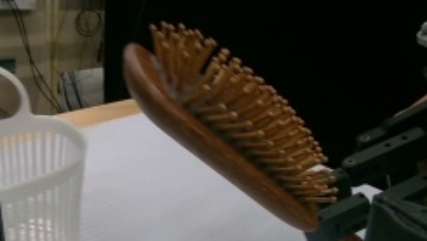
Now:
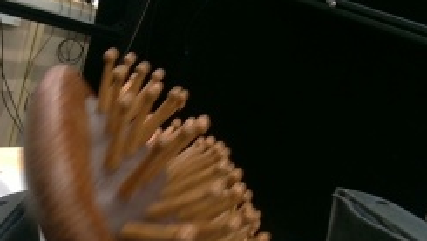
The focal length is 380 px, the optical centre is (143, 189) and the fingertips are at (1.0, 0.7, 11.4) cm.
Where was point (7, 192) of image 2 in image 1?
[72, 131]
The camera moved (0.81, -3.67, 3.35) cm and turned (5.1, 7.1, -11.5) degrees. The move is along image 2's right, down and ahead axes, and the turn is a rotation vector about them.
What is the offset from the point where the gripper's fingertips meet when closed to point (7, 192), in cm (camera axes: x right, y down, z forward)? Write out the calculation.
In image 1: (72, 131)
Lens distortion: small
Without the rotation = (72, 131) rotated by (-5.1, -7.1, 11.5) degrees = (33, 146)
Shift in y = 146 - 192 = -46 px
Pixels from centre = 146 - 189 = -43 px
Depth = (focal length × move down - pixels from centre × move ahead) / shift = (380 × (-3.67) - (-43) × 3.35) / (-46) = (-1394.6 - (-144.05)) / (-46) = -1250.55 / (-46) = 27.2 cm
Right of the camera = (x - centre x) × depth / focal length = (7 - 143) × 27.2 / 380 = -9.7 cm
Down from the camera = (y - centre y) × depth / focal length = (192 - 189) × 27.2 / 380 = 0.2 cm
Offset = (right, down, depth) - fingertips = (-9.7, 0.2, 27.2) - (1.0, 0.7, 11.4) = (-10.7, -0.5, 15.8) cm
Between the fingers? no
